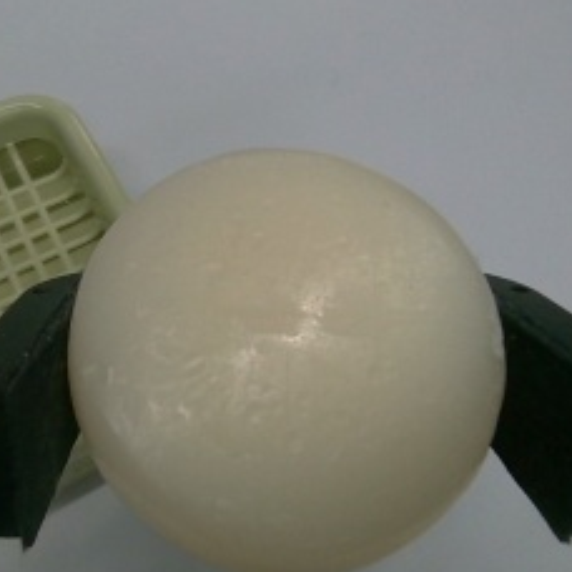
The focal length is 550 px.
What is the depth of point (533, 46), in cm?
25.4
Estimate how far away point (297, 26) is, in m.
0.256
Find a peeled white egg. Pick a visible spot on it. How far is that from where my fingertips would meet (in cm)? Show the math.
Where the fingertips would meet: pixel (262, 312), depth ≈ 11.4 cm
Peeled white egg: pixel (287, 349), depth ≈ 6.4 cm
Ahead = object depth - fingertip depth = 6.4 - 11.4 = -5.0 cm
Right of the fingertips ≈ -0.1 cm
Down from the fingertips ≈ 0.1 cm
Distance = sqrt(ahead^2 + right^2 + down^2) = sqrt((-5.0)^2 + (-0.1)^2 + 0.1^2) = 5.0 cm
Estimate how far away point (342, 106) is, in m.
0.234
